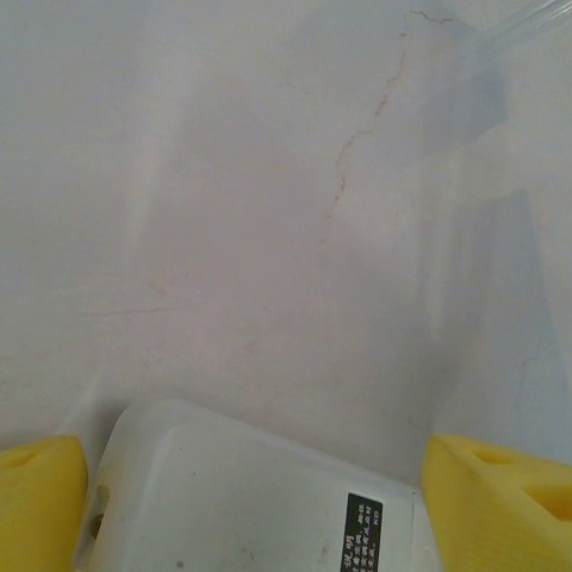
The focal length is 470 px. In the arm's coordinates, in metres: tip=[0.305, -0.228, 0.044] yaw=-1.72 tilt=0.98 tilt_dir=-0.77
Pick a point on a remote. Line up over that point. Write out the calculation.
Remote: pixel (256, 514)
Going straight down, the gripper lands at: (219, 457)
Offset right in the image ≈ 0.011 m
Offset up in the image ≈ -0.013 m
Image right, in the arm's axes = (cos(yaw), sin(yaw)) = (cos(-1.72), sin(-1.72)) = (-0.149, -0.989)
Image up, in the arm's axes = (-sin(yaw), cos(yaw)) = (0.989, -0.149)
Move = offset right · image right + offset up · image up = 0.011 · (-0.149, -0.989) + (-0.013) · (0.989, -0.149) = (-0.014, -0.009) m
New position = tip + move = (0.305, -0.228) + (-0.014, -0.009) = (0.291, -0.237) m
Distance to move = √((-0.014)² + (-0.009)²) = 0.017 m
Lined up before moving (within 0.02 m)? 0.017 < 0.02, so yes
